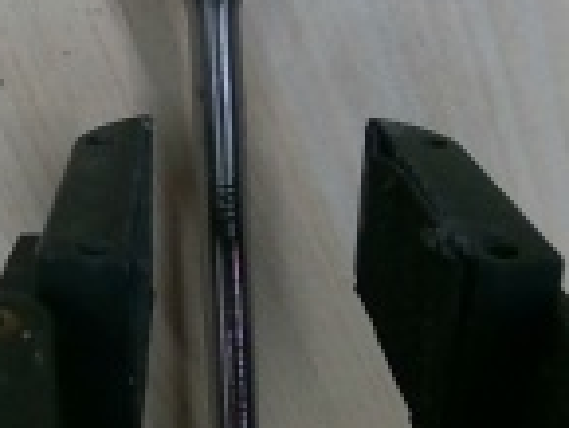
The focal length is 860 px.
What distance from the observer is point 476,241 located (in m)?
0.078

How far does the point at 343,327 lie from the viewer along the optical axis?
0.143m

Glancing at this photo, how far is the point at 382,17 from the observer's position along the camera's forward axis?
129 mm

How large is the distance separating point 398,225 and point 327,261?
48mm

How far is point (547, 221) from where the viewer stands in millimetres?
148

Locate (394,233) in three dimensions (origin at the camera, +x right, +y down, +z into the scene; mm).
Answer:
(11, 2, 93)

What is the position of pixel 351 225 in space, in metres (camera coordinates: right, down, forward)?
(0.010, 0.002, 0.137)

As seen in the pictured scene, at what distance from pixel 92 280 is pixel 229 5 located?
0.033 meters

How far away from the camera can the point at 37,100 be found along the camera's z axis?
11.7cm

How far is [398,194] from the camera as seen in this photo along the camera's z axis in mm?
91

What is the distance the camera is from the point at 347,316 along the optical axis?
14.2cm

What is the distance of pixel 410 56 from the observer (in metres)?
0.132

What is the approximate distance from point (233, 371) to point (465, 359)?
0.032 metres

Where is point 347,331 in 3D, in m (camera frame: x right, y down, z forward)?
(0.010, 0.019, 0.143)

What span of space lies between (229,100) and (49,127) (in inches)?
1.53

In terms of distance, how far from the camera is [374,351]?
0.479 ft

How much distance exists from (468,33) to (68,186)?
0.076 meters
